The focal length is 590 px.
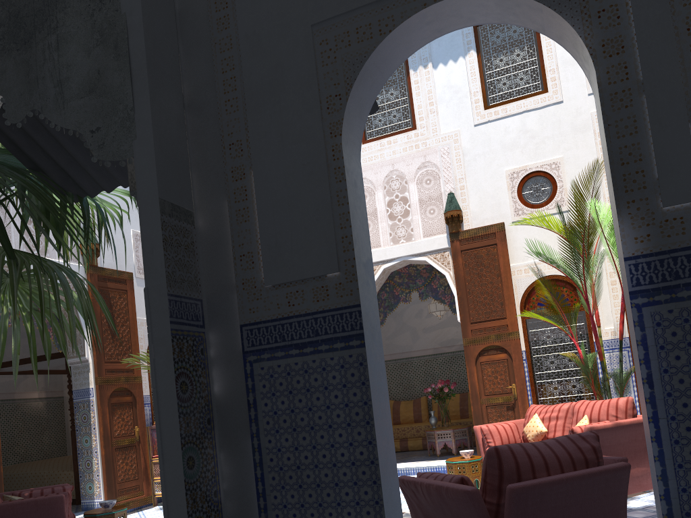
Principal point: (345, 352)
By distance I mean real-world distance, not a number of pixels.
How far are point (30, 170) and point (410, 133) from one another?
448cm

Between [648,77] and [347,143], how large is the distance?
780 millimetres

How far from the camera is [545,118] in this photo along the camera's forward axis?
6.01 meters

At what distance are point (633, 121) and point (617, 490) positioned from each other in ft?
4.70

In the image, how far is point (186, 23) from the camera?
2038mm

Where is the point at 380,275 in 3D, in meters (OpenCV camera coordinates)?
(0.39, -0.86, 6.65)

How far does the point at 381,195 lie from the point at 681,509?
223 inches

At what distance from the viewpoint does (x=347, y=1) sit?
1789 millimetres

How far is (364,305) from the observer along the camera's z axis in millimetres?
1622

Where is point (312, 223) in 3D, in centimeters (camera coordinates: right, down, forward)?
(-10, -39, 181)

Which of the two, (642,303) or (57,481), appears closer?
(642,303)

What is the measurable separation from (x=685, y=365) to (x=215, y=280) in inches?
54.6

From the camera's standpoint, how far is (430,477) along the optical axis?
2640mm

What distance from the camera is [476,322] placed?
6.15 m

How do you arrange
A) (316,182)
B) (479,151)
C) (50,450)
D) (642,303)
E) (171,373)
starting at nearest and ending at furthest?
1. (642,303)
2. (171,373)
3. (316,182)
4. (479,151)
5. (50,450)

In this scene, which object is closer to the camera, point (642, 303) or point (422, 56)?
point (642, 303)

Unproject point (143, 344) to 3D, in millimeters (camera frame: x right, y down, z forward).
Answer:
(-2259, -82, 6608)

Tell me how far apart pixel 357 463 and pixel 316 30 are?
1335 mm

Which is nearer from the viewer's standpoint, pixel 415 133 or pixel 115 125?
pixel 115 125

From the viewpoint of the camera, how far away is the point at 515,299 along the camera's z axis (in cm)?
606

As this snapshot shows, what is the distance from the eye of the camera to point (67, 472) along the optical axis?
651 cm

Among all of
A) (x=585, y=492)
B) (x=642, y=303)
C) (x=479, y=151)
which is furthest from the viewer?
(x=479, y=151)

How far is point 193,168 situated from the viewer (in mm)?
2008
